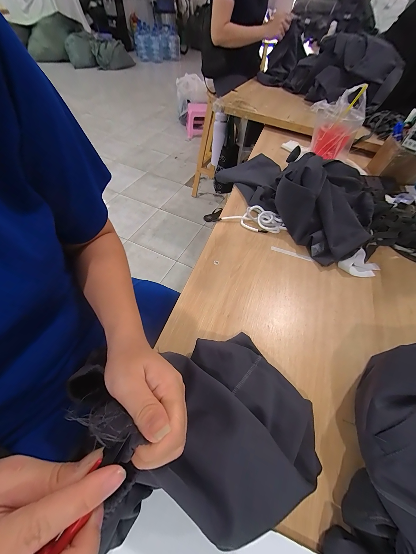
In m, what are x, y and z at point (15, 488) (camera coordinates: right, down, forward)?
(-0.116, 0.128, 0.125)

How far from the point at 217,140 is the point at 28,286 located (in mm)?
1241

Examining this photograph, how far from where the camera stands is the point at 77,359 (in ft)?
0.874

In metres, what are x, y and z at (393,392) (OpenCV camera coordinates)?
(0.216, 0.135, 0.242)

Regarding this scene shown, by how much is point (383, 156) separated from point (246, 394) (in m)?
0.830

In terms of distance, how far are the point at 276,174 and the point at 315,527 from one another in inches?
28.22

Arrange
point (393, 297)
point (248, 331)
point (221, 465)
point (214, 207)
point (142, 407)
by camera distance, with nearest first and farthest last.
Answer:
point (142, 407) < point (221, 465) < point (248, 331) < point (393, 297) < point (214, 207)

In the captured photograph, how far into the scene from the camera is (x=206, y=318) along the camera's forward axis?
36.8 centimetres

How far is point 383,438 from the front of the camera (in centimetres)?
22.0

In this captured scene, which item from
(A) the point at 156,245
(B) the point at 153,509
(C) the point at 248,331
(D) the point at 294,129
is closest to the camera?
(B) the point at 153,509

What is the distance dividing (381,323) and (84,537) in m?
0.477

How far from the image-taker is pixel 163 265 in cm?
138.9

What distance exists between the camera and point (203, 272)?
42.7 centimetres

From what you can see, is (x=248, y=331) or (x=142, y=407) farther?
(x=248, y=331)

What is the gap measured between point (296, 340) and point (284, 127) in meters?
0.866

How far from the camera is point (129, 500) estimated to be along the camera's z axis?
0.612 ft

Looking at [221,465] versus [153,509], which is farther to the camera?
[153,509]

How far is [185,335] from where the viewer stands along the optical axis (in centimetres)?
34.9

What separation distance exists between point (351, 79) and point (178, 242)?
1.166 metres

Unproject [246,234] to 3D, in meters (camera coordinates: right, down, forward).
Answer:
(0.094, -0.104, 0.504)

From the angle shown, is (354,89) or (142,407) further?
(354,89)

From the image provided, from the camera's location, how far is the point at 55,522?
10.8 cm

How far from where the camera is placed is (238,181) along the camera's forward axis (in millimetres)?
617
